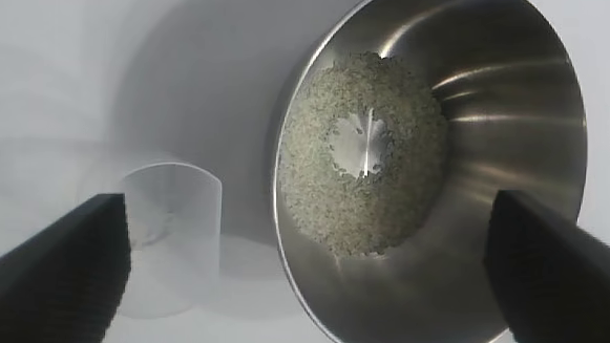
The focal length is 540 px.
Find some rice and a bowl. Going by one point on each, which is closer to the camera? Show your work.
Rice: pixel (362, 211), depth: about 37.7 cm
Bowl: pixel (414, 305), depth: about 33.5 cm
Compare the depths: 33.5 < 37.7
Answer: bowl
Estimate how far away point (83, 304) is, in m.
0.096
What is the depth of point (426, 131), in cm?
39.7
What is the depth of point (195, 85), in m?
0.329
